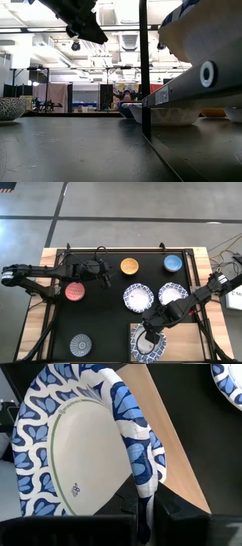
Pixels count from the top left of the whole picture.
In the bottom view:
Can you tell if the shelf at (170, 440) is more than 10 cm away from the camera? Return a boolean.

true

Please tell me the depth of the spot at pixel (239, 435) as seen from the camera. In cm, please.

22.4 cm

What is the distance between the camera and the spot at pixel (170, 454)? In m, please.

0.212 m

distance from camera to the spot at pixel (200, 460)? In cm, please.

24.4 cm

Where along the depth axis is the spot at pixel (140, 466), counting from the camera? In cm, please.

7.8 cm

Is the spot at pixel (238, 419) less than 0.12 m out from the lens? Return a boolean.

false

